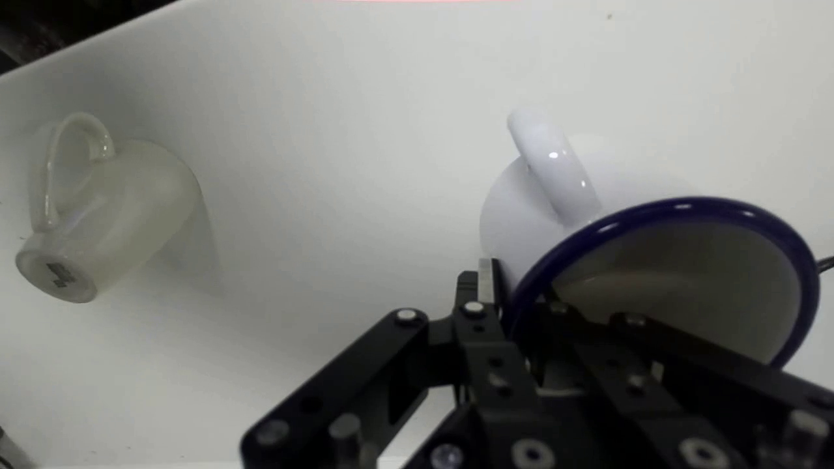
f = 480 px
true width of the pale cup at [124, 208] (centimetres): 8.6
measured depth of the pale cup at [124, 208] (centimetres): 30.2
